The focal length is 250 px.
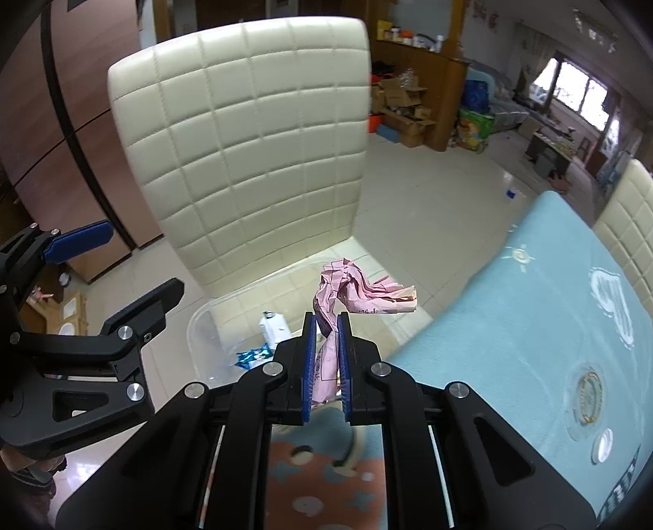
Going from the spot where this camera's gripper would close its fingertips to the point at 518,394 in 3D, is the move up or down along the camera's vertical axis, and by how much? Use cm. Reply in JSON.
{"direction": "down", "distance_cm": 7.1}

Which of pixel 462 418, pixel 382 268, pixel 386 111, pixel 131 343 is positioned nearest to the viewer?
pixel 462 418

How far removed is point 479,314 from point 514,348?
0.047 metres

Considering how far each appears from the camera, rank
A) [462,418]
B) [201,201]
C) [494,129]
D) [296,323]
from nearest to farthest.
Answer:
1. [462,418]
2. [201,201]
3. [296,323]
4. [494,129]

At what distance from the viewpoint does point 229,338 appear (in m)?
0.455

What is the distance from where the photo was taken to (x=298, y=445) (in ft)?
0.424

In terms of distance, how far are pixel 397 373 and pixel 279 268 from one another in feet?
1.691

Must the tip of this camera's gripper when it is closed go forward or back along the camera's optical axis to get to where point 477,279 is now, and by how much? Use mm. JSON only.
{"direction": "forward", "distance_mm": 90}

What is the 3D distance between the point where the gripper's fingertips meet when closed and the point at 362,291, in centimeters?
2.8

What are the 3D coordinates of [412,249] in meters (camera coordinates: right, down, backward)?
(0.438, -0.063, -1.218)

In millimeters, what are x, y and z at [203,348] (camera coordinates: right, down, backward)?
(-185, 132, -334)

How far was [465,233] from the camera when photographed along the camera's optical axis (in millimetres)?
1298

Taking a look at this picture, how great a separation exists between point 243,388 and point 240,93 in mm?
345

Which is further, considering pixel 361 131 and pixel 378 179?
pixel 378 179

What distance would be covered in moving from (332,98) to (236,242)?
0.299 m

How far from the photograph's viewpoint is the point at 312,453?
0.124 m

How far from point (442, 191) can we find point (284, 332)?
5.071 feet

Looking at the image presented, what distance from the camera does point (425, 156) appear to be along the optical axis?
70.71 inches

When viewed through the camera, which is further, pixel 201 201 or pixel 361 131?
pixel 361 131

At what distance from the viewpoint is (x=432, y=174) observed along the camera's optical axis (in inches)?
64.32

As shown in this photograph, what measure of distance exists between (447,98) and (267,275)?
1.950 m

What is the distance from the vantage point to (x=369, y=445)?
12.6cm

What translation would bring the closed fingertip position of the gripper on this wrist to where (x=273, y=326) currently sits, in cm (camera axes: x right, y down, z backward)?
(-8.2, 6.3, -24.4)

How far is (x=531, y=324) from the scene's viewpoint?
0.173 metres

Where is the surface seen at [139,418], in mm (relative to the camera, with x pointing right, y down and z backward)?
(-69, 58, -60)

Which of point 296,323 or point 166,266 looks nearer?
point 296,323

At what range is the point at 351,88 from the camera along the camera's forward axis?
33.0 centimetres
